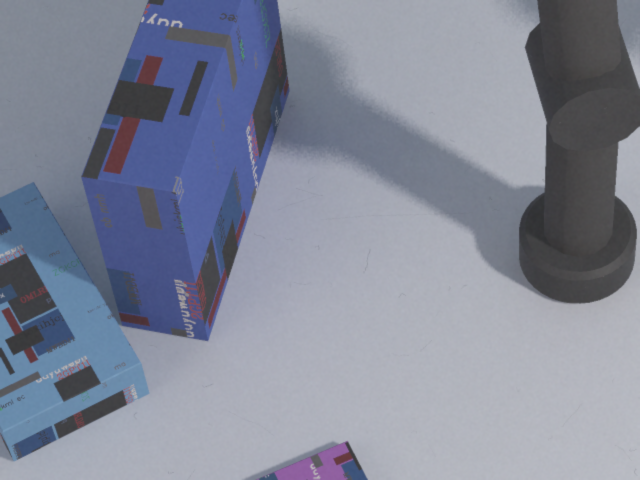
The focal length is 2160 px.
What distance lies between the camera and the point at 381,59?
1515 mm

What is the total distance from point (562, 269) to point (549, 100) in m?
0.17

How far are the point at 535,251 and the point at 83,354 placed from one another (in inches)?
11.53

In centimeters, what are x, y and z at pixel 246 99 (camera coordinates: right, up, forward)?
(-4.7, 9.0, 138.7)

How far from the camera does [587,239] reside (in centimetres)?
135.4

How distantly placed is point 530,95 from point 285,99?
0.17 metres

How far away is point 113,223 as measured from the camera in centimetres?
130.2

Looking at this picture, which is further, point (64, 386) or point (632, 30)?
point (632, 30)

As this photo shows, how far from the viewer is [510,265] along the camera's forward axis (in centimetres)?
141.0

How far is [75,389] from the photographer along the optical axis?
133.5cm

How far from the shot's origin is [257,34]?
138.7 cm

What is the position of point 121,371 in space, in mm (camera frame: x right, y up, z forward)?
(-123, -82, 1340)

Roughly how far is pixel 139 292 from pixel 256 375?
92mm

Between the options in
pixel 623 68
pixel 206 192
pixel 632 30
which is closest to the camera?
pixel 623 68

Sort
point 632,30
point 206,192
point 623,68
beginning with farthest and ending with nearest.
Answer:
1. point 632,30
2. point 206,192
3. point 623,68

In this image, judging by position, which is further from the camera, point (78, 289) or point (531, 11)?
point (531, 11)

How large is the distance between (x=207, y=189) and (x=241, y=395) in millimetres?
137

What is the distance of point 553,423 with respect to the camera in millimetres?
1341

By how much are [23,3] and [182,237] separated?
34.8 centimetres

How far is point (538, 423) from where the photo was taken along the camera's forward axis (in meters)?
1.34

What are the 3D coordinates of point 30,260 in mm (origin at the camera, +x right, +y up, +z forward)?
(-187, -13, 1392)

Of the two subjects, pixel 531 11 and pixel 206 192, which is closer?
pixel 206 192

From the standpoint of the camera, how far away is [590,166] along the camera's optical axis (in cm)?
129.0
